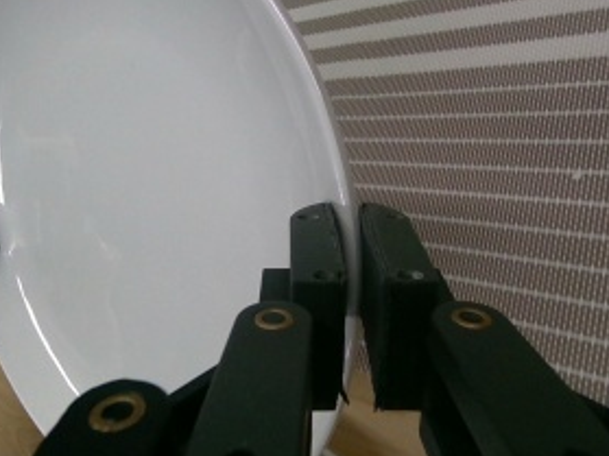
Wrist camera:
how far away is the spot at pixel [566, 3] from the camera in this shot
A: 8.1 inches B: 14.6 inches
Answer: A
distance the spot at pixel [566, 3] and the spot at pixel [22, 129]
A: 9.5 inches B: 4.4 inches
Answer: A
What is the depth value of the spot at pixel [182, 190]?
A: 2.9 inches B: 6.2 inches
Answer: B
